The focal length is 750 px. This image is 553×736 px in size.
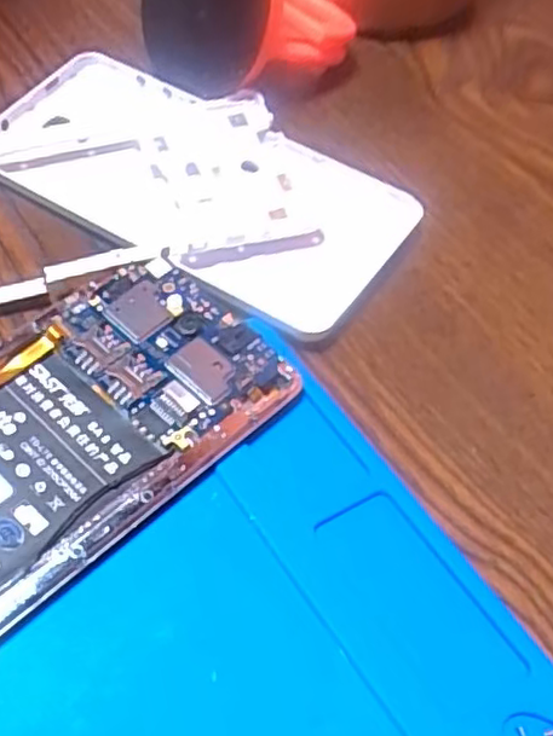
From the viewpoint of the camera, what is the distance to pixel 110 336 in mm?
217

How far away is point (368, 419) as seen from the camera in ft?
0.743

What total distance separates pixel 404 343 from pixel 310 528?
0.074m

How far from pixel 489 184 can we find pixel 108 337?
0.155m

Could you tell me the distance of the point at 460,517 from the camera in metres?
0.210

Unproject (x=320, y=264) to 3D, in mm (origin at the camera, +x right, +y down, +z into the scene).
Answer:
(13, -31, 269)

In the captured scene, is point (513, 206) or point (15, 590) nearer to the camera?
point (15, 590)

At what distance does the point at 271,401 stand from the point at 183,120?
127mm

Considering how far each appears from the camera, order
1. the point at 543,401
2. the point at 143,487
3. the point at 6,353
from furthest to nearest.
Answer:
the point at 543,401
the point at 6,353
the point at 143,487

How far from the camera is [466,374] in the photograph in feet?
0.800

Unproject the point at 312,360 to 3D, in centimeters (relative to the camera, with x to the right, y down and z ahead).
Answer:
(1.0, 0.0, 23.8)

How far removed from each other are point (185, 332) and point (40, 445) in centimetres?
5.4

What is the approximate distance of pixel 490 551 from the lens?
205 mm

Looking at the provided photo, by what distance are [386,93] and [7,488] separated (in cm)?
21.9

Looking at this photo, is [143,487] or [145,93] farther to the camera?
[145,93]

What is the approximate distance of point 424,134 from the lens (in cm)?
31.5

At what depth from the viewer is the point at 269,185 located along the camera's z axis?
273mm

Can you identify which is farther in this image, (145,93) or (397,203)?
(145,93)

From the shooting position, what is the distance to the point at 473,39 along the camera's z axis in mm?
354

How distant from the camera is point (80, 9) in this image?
340 mm

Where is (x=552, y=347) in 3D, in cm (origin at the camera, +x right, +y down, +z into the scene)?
(8.3, -0.2, 25.5)

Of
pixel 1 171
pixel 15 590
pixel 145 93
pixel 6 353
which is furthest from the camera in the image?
pixel 145 93

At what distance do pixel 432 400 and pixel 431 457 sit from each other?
0.067ft
